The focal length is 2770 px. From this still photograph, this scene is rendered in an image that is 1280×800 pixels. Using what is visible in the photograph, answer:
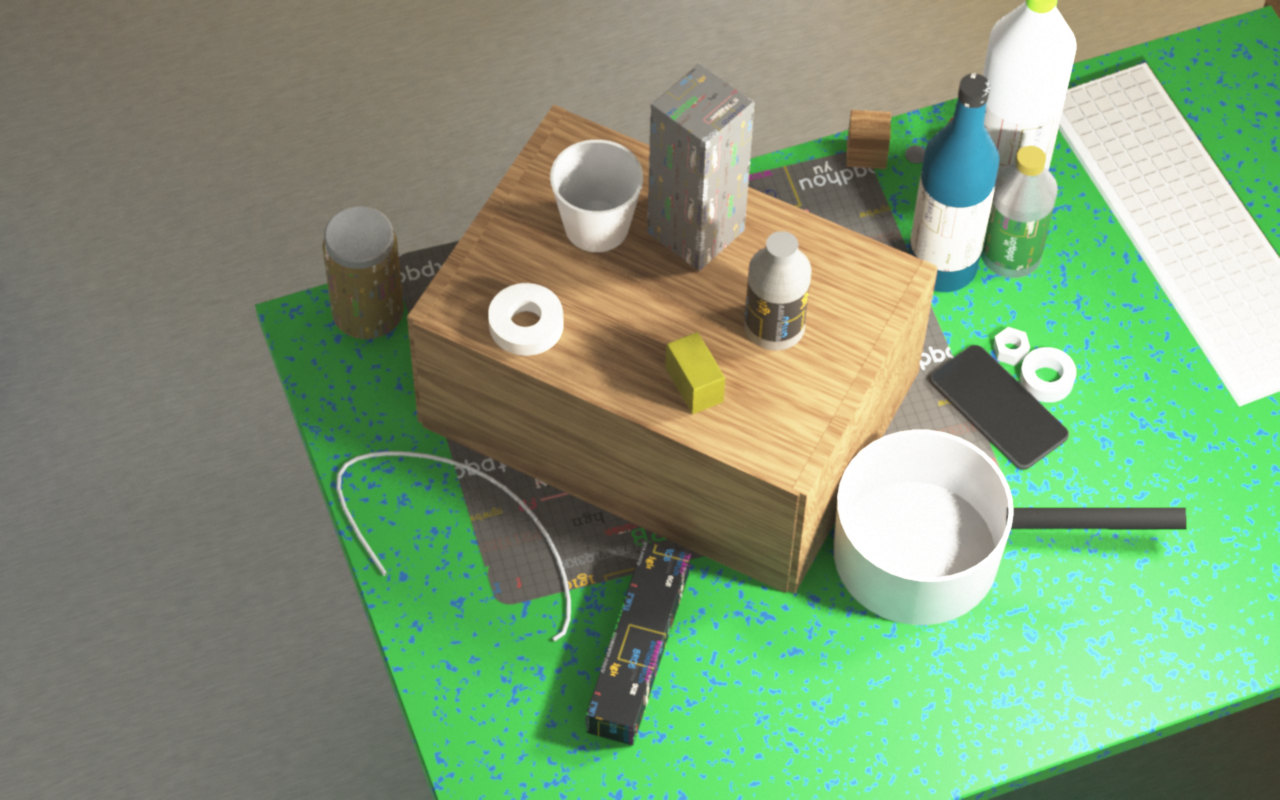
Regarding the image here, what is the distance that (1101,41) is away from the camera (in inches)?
158.89

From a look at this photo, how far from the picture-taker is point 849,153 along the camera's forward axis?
9.895 feet

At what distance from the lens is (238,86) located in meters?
3.97

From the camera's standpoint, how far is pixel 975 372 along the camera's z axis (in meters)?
2.88

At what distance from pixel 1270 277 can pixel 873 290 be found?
1.640 ft

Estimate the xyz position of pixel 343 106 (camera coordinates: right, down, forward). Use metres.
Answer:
(-0.423, -0.419, 3.952)

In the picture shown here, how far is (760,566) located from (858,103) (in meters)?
1.38

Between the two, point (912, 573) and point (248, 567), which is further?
point (248, 567)

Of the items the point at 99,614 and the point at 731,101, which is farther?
the point at 99,614

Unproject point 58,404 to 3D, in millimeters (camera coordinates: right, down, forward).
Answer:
(-771, 6, 3676)

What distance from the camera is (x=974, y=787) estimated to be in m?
2.64

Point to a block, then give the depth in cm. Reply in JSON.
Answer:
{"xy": [868, 139], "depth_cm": 299.3}

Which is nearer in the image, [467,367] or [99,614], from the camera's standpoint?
[467,367]

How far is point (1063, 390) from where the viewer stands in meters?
2.86

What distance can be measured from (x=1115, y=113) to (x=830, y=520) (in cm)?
62.5

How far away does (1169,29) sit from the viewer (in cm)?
405.0

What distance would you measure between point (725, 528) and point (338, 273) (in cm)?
47.6

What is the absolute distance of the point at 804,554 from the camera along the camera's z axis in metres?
2.71

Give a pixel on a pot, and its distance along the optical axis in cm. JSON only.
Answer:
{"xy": [943, 525], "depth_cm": 278.9}
